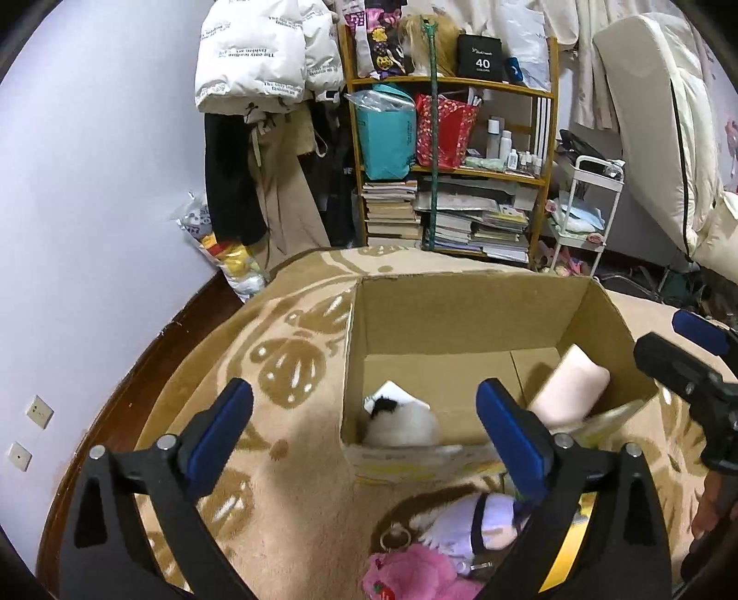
What's the z-distance of the point at x=414, y=454 from the camera, in cm?
13.5 cm
Not the pixel distance, the real one: how far is the point at x=319, y=78 from the point at x=364, y=273, in cm?
63.9 cm
The point at x=242, y=319 vs the point at x=330, y=77: is the first one farther from the camera?
No
Would the point at x=406, y=107 be farther from the viewpoint than the point at x=553, y=196?
No
